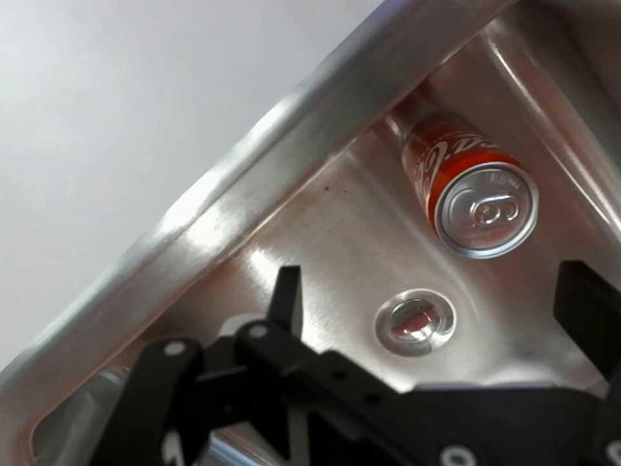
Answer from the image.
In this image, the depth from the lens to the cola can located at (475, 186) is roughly 23.6cm.
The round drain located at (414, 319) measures 6.7cm across.
